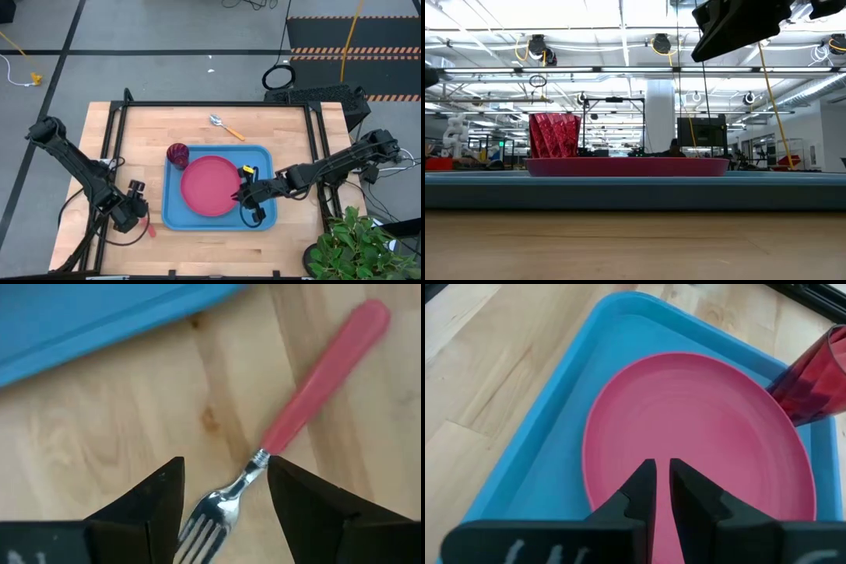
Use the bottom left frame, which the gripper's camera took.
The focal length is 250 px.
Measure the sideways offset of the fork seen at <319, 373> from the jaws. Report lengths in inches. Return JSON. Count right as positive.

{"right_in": 2.3}

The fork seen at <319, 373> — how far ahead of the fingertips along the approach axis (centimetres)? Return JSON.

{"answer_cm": 5.4}

